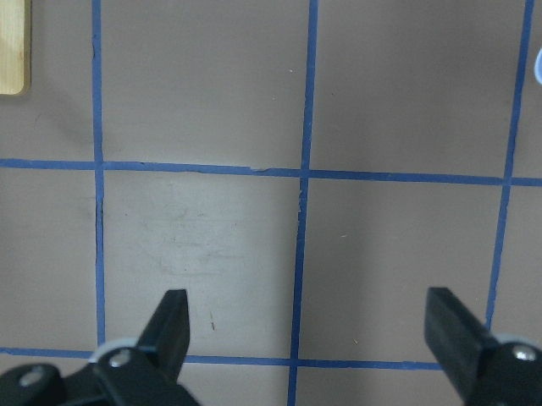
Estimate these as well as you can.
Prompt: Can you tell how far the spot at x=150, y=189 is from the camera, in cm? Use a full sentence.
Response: Seen from the camera, the spot at x=150, y=189 lies at a depth of 46.4 centimeters.

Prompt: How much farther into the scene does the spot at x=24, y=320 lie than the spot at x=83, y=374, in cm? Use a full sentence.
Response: How much farther the spot at x=24, y=320 is than the spot at x=83, y=374 from the camera: 38.5 centimeters.

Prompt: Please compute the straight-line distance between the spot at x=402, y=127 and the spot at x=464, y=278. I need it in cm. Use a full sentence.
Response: From the spot at x=402, y=127 to the spot at x=464, y=278 it is 20.1 centimeters.

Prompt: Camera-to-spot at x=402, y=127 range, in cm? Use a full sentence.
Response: Relative to the camera, the spot at x=402, y=127 sits at a depth of 45.6 centimeters.

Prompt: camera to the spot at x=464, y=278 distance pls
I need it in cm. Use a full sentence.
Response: The depth at the spot at x=464, y=278 is 48.3 centimeters.

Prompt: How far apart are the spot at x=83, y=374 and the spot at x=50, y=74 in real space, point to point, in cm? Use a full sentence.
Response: Going straight from the spot at x=83, y=374 to the spot at x=50, y=74 covers 44.2 centimeters.

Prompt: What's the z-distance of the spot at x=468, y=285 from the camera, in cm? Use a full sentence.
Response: Measured from the camera, the spot at x=468, y=285 is 48.5 centimeters away.

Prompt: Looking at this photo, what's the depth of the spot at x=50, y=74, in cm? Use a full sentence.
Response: Along the camera's viewing axis, the spot at x=50, y=74 is 44.4 centimeters out.

